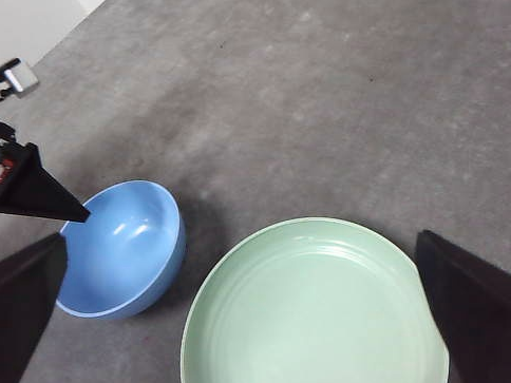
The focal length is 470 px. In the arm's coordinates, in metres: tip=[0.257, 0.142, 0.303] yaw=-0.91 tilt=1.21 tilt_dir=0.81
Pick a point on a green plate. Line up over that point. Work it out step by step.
Green plate: pixel (315, 303)
Spot straight below the gripper: below the image
Error right in the image: about -0.040 m
Error up in the image: about 0.117 m
Image right, in the arm's axes = (cos(yaw), sin(yaw)) = (cos(-0.91), sin(-0.91)) = (0.614, -0.790)
Image up, in the arm's axes = (-sin(yaw), cos(yaw)) = (0.790, 0.614)
Move = error right * image right + error up * image up = -0.040 * (0.614, -0.790) + 0.117 * (0.790, 0.614) = (0.068, 0.103) m
Goal = tip + move = (0.257, 0.142) + (0.068, 0.103) = (0.325, 0.245) m
Distance to move = sqrt(0.068^2 + 0.103^2) = 0.123 m
Lined up already (within 0.02 m)? 0.123 >= 0.02, so no
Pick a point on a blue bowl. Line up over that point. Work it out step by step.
Blue bowl: pixel (125, 252)
Spot straight below the gripper: below the image
Error right in the image: about -0.223 m
Error up in the image: about 0.196 m
Image right, in the arm's axes = (cos(yaw), sin(yaw)) = (cos(-0.91), sin(-0.91)) = (0.614, -0.790)
Image up, in the arm's axes = (-sin(yaw), cos(yaw)) = (0.790, 0.614)
Move = error right * image right + error up * image up = -0.223 * (0.614, -0.790) + 0.196 * (0.790, 0.614) = (0.018, 0.297) m
Goal = tip + move = (0.257, 0.142) + (0.018, 0.297) = (0.275, 0.439) m
Distance to move = sqrt(0.018^2 + 0.297^2) = 0.298 m
Lined up already (within 0.02 m)? 0.298 >= 0.02, so no
